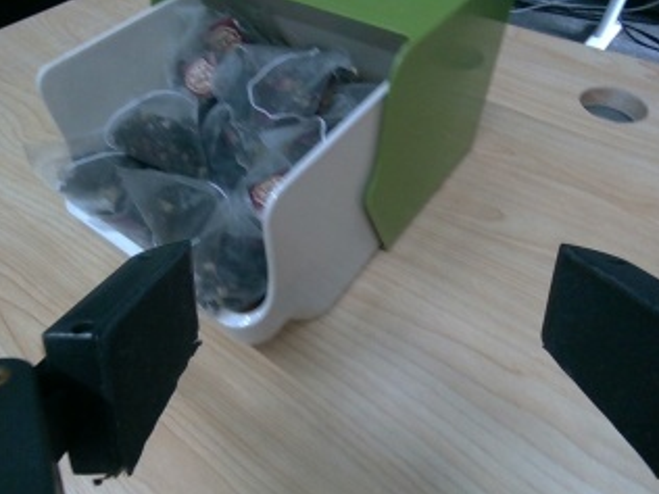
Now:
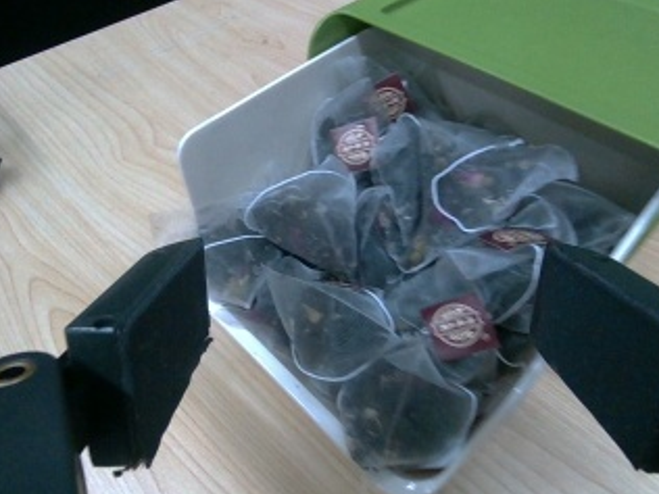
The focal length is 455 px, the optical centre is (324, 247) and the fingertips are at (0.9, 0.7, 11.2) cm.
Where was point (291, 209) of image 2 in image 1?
[140, 124]
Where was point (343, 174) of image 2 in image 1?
[185, 95]
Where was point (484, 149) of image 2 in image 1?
[288, 57]
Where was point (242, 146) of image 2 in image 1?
[101, 83]
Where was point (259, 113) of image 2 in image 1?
[113, 55]
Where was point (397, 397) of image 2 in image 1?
[227, 250]
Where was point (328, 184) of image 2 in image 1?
[170, 102]
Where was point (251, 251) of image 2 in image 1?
[116, 166]
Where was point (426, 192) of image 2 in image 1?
[251, 101]
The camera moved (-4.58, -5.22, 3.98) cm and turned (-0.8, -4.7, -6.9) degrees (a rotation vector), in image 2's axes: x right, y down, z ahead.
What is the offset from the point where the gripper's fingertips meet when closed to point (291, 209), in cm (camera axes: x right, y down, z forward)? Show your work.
In image 1: (140, 124)
Lens distortion: small
With the camera's turn undone = (140, 124) rotated by (0.8, 4.7, 6.9) degrees = (197, 102)
Shift in y = 102 - 209 = -107 px
Pixels from centre = 102 - 247 = -145 px
Depth = (focal length × move down - pixels from centre × move ahead) / shift = (455 × (-5.22) - (-145) × 3.98) / (-107) = (-2375.1 - (-577.1)) / (-107) = -1798 / (-107) = 16.8 cm
Right of the camera = (x - centre x) × depth / focal length = (291 - 324) × 16.8 / 455 = -1.2 cm
Down from the camera = (y - centre y) × depth / focal length = (209 - 247) × 16.8 / 455 = -1.4 cm
From the fingertips = (right, down, depth) - fingertips = (-1.2, -1.4, 16.8) - (0.9, 0.7, 11.2) = (-2.1, -2.1, 5.6) cm
Between the fingers? no
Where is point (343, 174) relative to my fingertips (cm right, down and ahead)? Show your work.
In image 1: (185, 95)
Lens distortion: small
With the camera's turn undone = (185, 95) rotated by (0.8, 4.7, 6.9) degrees = (243, 78)
Shift in x = 243 - 343 = -100 px
Pixels from centre = 243 - 324 = -81 px
Depth = (focal length × move right - pixels from centre × move ahead) / shift = (455 × (-4.58) - (-81) × 3.98) / (-100) = (-2083.9 - (-322.38)) / (-100) = -1761.52 / (-100) = 17.6 cm
Right of the camera = (x - centre x) × depth / focal length = (343 - 324) × 17.6 / 455 = 0.7 cm
Down from the camera = (y - centre y) × depth / focal length = (174 - 247) × 17.6 / 455 = -2.8 cm
From the fingertips = (right, down, depth) - fingertips = (0.7, -2.8, 17.6) - (0.9, 0.7, 11.2) = (-0.2, -3.5, 6.4) cm
Between the fingers? no
